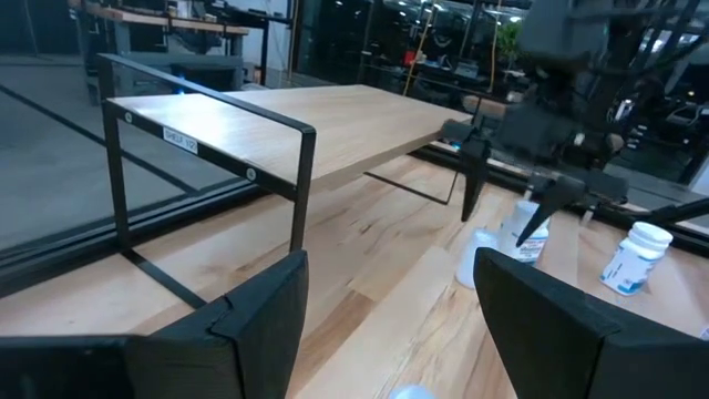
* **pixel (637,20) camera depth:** 29.0 cm.
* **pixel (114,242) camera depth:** 33.7 cm.
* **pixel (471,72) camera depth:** 328.6 cm.
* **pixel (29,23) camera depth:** 308.6 cm.
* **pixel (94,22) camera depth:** 298.8 cm.
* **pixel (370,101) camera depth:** 47.0 cm.
